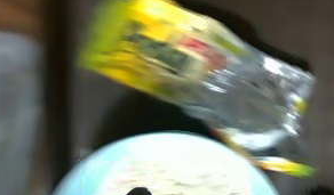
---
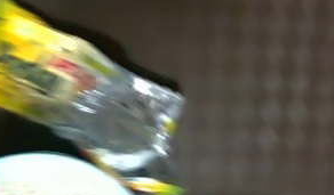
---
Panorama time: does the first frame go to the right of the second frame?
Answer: no
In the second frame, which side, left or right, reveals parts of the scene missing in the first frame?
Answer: right
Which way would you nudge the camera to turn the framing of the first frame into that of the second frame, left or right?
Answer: right
